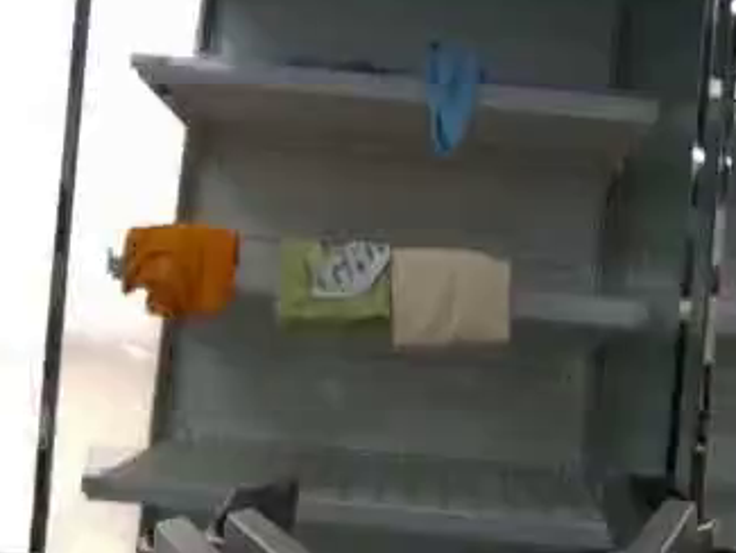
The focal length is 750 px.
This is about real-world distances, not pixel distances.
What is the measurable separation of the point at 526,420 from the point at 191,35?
110.7cm

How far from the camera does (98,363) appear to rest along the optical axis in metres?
1.868

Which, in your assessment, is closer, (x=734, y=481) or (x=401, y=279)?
(x=401, y=279)

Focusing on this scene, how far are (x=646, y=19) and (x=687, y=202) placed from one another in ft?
1.633

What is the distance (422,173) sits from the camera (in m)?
1.624

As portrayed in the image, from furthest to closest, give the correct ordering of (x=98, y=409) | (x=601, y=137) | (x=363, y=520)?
(x=98, y=409)
(x=601, y=137)
(x=363, y=520)

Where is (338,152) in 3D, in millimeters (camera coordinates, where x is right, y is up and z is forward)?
(-59, 261, 1642)

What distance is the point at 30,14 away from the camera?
1.980m

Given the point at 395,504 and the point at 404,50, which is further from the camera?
the point at 404,50

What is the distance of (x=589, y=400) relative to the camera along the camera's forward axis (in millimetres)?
1517

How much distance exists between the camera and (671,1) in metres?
1.252

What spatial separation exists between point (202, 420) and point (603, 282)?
89.4cm

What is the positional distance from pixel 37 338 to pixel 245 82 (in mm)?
985

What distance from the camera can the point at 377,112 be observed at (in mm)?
1364

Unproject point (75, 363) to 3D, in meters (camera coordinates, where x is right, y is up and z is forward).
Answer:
(-0.708, -0.215, 1.881)

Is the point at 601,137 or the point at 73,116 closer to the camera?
the point at 73,116

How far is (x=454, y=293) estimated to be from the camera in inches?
47.41

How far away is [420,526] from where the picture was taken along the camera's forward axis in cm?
116.8

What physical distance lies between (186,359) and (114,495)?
436 millimetres

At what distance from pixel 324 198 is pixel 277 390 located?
42.3 centimetres

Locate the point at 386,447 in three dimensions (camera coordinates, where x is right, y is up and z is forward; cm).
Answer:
(4.0, -36.0, 156.4)

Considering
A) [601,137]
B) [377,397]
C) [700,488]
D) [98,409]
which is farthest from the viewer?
[98,409]

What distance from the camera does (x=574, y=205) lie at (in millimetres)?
1579
